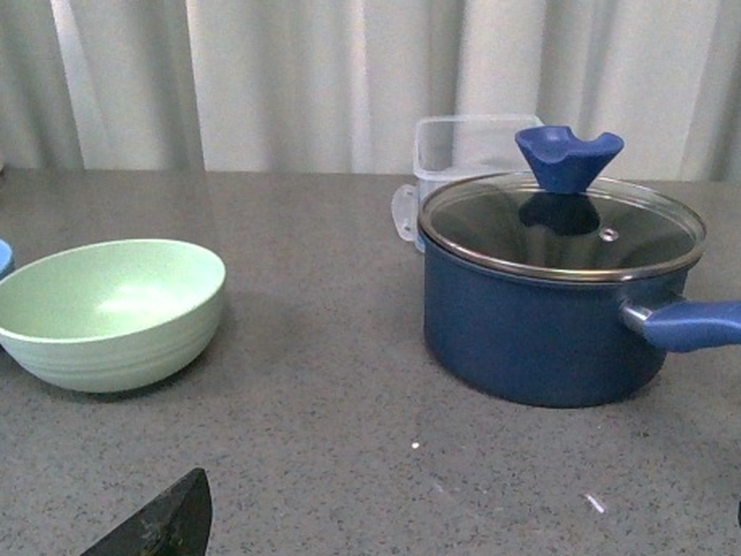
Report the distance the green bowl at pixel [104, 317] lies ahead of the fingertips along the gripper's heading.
30.8 cm
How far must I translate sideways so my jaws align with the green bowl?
21.7 cm left
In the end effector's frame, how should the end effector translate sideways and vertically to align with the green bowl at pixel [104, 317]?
21.7 cm left, then 13.3 cm down
